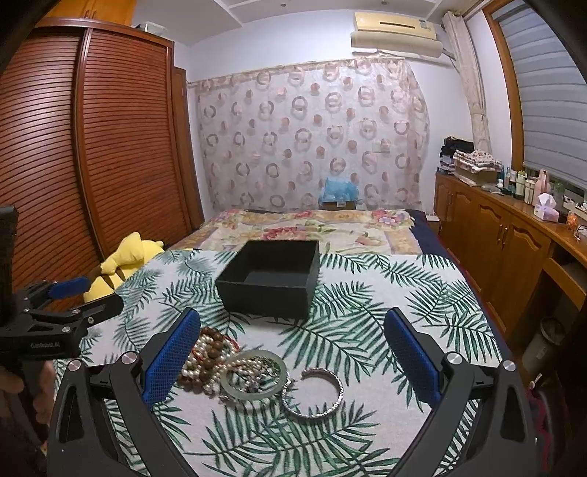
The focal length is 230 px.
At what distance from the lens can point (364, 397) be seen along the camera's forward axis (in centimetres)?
18.1

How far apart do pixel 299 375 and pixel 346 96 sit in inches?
86.12

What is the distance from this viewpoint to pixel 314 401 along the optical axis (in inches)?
7.35

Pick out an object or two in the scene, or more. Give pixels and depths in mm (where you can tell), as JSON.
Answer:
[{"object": "pale green bangle", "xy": [253, 374]}, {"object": "patterned curtain", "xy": [312, 136], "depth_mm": 1940}, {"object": "black box", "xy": [272, 275], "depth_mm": 391}, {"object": "silver bangle", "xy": [314, 393]}, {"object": "leaf-print cloth", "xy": [367, 294], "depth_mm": 324}, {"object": "floral bedspread", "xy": [312, 228], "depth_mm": 1340}]

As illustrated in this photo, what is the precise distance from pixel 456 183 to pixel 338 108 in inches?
48.60

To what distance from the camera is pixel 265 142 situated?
202.7 centimetres

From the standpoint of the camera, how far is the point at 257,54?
5.345ft

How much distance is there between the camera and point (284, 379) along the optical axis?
0.661 feet

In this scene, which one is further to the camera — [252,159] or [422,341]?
[252,159]

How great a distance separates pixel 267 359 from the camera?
0.231 metres

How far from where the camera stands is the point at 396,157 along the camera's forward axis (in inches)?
72.06

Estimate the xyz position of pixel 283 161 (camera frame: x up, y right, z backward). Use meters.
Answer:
(0.832, -0.082, -2.086)

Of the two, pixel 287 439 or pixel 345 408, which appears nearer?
pixel 287 439

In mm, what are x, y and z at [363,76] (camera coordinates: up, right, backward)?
(1580, 652, -1568)

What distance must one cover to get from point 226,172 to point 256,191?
39.5 cm

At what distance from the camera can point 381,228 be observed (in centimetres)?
125.6

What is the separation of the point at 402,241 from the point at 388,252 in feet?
0.512

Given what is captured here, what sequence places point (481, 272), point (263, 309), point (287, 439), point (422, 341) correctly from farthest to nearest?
point (481, 272) → point (263, 309) → point (287, 439) → point (422, 341)
